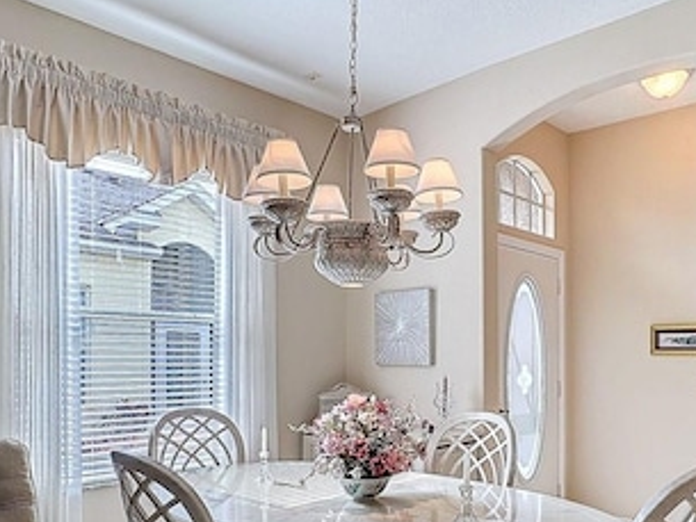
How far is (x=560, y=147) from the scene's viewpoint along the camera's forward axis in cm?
496

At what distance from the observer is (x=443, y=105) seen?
14.1ft

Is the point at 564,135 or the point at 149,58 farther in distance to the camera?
the point at 564,135

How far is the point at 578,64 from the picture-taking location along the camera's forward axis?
141 inches

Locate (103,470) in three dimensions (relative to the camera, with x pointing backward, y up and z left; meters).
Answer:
(-3.42, -1.17, 1.32)

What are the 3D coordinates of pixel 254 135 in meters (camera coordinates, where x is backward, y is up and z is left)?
(-4.23, 0.76, 0.56)

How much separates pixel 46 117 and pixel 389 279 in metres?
2.17

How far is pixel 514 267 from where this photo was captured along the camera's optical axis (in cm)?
445

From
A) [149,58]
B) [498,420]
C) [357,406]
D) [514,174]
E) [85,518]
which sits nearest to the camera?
[357,406]

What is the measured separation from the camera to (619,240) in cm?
461

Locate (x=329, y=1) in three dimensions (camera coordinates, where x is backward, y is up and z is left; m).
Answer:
(-3.44, 1.28, 0.06)

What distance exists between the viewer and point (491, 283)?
391 cm

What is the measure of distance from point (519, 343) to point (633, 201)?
1365 mm

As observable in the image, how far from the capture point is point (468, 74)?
4.15 m

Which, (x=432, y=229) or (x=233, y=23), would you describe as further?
(x=233, y=23)

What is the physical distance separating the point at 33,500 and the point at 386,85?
10.6 feet

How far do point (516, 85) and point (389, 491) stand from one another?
2.60 metres

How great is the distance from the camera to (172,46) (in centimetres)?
395

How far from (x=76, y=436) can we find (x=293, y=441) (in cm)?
141

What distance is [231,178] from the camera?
405cm

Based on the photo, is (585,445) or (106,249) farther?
(585,445)

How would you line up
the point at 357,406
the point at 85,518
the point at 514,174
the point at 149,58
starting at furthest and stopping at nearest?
the point at 514,174, the point at 149,58, the point at 85,518, the point at 357,406

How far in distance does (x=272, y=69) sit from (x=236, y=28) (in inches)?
19.0
